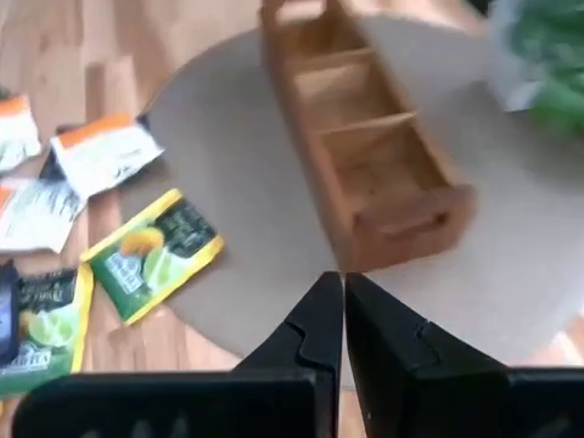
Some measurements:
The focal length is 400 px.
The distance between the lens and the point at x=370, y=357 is 79 mm.
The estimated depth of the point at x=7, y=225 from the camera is 279 mm.
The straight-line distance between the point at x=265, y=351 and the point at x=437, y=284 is 201 mm.
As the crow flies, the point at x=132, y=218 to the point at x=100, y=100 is 144 mm.
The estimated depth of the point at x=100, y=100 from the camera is 360 mm.
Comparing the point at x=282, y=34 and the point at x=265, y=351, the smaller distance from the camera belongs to the point at x=265, y=351.
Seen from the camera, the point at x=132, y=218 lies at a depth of 281 mm.
